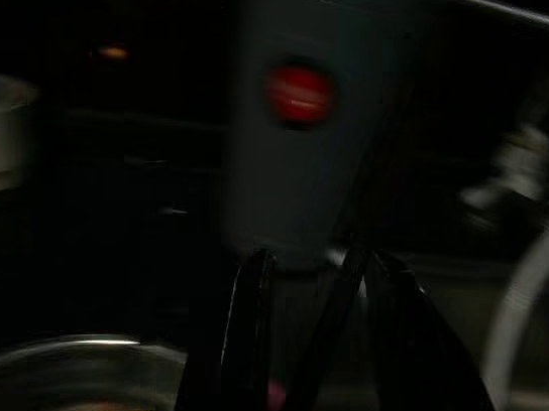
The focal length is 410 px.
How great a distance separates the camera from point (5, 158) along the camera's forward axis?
0.37 metres

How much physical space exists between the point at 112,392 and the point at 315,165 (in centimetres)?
19.1

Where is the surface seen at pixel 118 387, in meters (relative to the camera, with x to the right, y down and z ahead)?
(-0.093, 0.109, 0.248)

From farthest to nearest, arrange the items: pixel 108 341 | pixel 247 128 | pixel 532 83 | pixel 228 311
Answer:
pixel 532 83 > pixel 247 128 > pixel 108 341 > pixel 228 311

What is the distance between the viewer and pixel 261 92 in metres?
0.27

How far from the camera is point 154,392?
0.808ft

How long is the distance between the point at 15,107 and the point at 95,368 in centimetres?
23.9

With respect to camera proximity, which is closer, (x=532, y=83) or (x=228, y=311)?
(x=228, y=311)

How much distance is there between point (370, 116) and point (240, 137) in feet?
0.31

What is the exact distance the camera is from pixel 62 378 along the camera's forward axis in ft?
0.81

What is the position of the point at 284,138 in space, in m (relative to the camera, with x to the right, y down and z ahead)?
(0.007, -0.045, 0.275)

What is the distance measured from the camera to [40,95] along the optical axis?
0.42m

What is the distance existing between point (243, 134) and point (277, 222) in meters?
0.07

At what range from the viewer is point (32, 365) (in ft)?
0.80

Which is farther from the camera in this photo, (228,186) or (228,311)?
(228,186)

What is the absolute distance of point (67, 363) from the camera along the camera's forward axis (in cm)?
24.7

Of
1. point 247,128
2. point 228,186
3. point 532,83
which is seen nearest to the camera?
point 247,128

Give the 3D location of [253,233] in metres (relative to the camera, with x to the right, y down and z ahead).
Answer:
(-0.016, 0.022, 0.336)

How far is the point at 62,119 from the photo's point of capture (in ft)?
1.38

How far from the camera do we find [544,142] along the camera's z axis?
0.39 meters

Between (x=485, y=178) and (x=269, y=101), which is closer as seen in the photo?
(x=269, y=101)

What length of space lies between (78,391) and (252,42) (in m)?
0.24

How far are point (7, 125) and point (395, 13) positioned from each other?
0.32 metres
